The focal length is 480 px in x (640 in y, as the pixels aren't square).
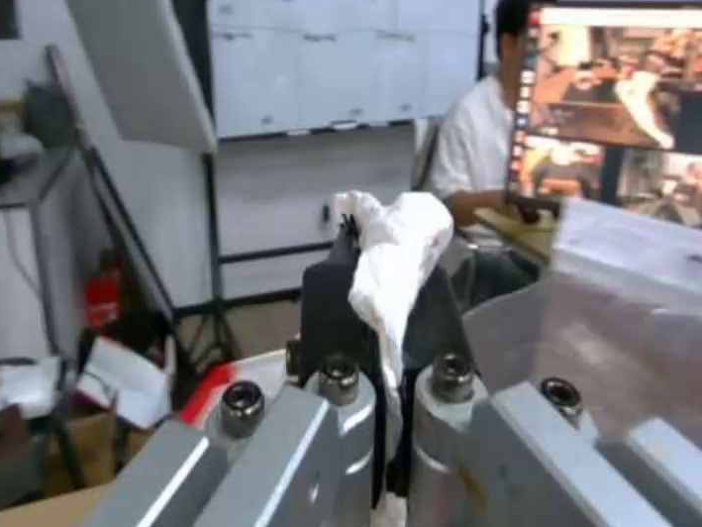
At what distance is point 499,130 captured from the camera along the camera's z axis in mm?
1850

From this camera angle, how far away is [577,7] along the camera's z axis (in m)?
1.159

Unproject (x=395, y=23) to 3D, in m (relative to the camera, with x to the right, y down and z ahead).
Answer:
(0.250, -1.025, 2.732)

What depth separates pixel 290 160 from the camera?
2.817 m

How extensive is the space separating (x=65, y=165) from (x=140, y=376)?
830 mm

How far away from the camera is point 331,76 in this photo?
265.7 cm

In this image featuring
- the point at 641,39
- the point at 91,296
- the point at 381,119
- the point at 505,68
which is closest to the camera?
the point at 641,39

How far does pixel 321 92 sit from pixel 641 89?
1789mm

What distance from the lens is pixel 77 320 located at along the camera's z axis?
2131mm

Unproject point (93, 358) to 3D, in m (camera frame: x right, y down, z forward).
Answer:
(-0.916, 0.252, 1.669)

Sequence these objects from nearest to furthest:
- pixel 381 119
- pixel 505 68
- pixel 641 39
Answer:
pixel 641 39 → pixel 505 68 → pixel 381 119

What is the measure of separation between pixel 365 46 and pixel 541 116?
1680 millimetres

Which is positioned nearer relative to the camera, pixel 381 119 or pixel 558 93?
pixel 558 93

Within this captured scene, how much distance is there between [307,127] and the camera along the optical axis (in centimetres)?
265.1

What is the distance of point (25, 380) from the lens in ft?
3.379

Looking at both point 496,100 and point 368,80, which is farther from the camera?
point 368,80

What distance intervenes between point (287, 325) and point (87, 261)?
3.605ft

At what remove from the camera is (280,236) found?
2.909 meters

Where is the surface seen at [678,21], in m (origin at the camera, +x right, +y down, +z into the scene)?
(0.719, -0.400, 1.088)

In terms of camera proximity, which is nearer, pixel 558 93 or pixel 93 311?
pixel 558 93

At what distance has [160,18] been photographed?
1.269m

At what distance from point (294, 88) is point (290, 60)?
0.361 ft

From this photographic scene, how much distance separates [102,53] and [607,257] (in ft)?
5.233
